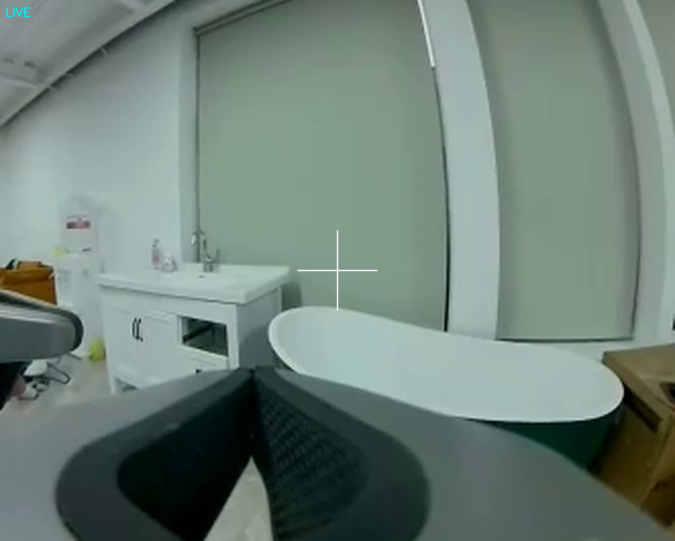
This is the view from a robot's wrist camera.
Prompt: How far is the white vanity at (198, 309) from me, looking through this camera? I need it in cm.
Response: 122 centimetres

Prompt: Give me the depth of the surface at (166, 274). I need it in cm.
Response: 153 centimetres

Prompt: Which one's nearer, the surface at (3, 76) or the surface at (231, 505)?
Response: the surface at (231, 505)

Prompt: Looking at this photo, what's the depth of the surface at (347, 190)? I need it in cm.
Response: 160 centimetres

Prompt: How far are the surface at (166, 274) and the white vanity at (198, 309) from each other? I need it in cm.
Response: 49 centimetres

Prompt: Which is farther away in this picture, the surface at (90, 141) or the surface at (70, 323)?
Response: the surface at (90, 141)

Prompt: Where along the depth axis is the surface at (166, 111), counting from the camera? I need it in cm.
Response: 164 centimetres

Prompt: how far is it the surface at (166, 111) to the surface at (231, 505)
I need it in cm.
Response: 219 centimetres

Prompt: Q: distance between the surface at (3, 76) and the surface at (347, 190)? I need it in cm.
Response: 347 centimetres

